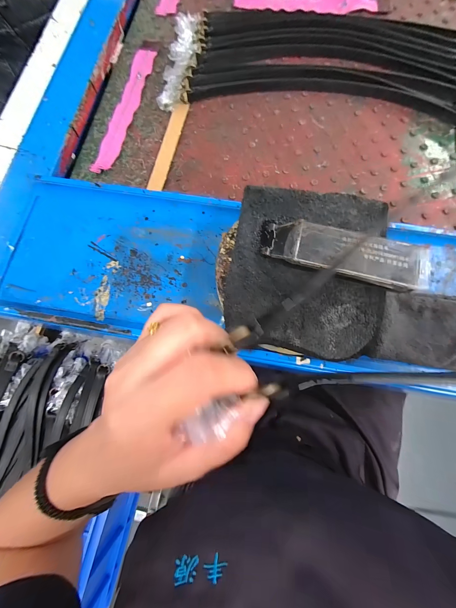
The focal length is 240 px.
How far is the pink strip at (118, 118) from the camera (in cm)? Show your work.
Endpoints: (149, 49), (100, 173)
Real span ~ 22.5 cm
Apparent span = sqrt((149 - 100)**2 + (173 - 49)**2) = 133 px
Depth = focal length * real span / apparent span = 240 * 22.5 / 133 = 40.6 cm
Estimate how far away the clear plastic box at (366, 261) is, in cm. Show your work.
Endpoints: (262, 235), (429, 273)
Real span ~ 16.6 cm
Apparent span = sqrt((429 - 262)**2 + (273 - 235)**2) = 171 px
Depth = focal length * real span / apparent span = 240 * 16.6 / 171 = 23.3 cm
